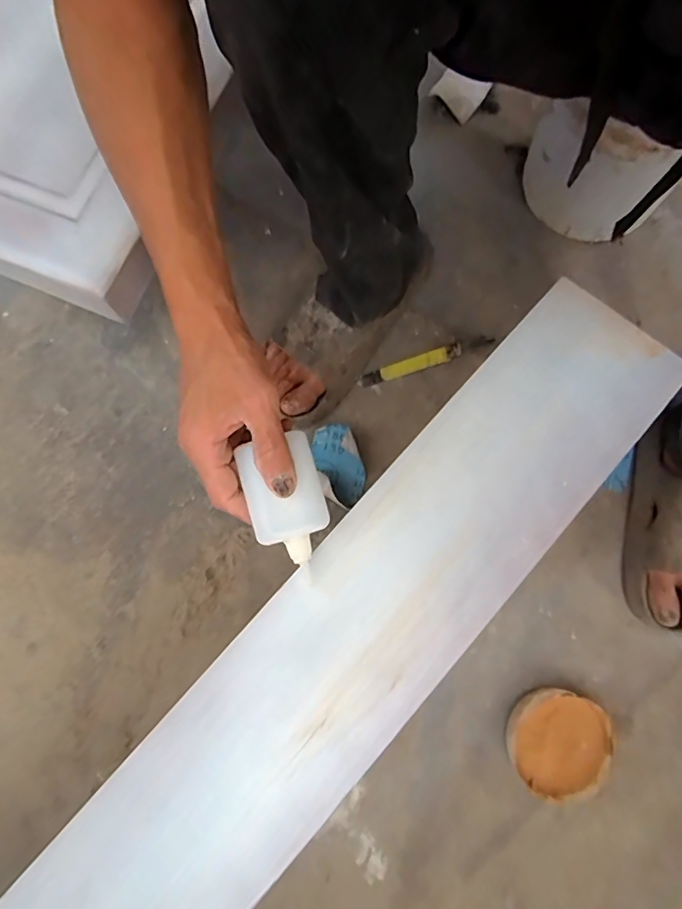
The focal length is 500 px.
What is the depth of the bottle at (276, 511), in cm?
34.5
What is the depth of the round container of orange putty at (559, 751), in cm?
49.2
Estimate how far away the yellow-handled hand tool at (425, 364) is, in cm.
60.6
